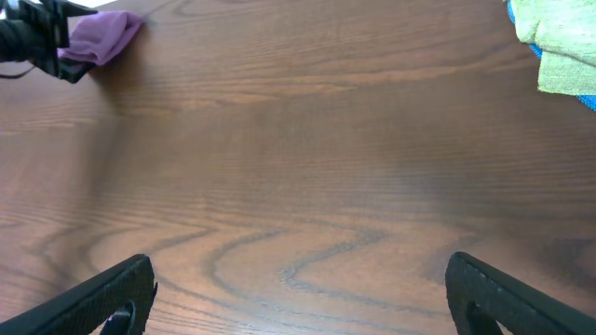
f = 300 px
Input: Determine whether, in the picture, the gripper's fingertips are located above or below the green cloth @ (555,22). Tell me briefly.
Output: The gripper's fingertips appear below the green cloth @ (555,22) in the picture.
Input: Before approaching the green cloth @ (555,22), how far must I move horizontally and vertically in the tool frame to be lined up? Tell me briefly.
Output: Go 24.5 centimeters to the right and 7.7 centimeters up.
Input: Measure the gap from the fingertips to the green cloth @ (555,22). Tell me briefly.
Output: The green cloth @ (555,22) is 35.4 centimeters away.
